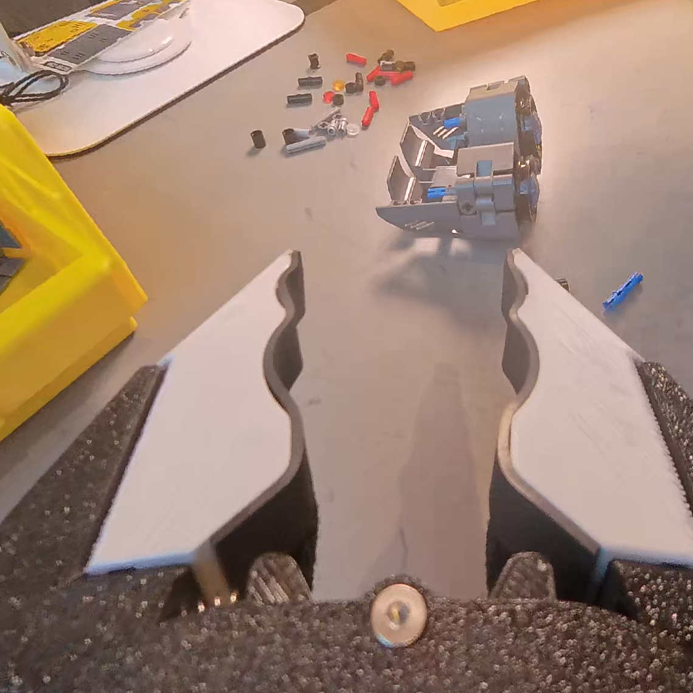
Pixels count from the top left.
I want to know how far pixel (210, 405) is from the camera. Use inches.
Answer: I'd estimate 3.5 in.
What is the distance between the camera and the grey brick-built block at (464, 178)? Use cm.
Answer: 19.6 cm from the camera.
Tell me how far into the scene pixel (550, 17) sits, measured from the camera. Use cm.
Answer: 32.9 cm from the camera.
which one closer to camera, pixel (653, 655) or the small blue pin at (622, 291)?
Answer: The closer one is pixel (653, 655).
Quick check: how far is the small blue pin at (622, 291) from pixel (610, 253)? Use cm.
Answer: Straight line: 2.7 cm.
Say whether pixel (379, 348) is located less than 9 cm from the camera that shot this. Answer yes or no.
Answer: No
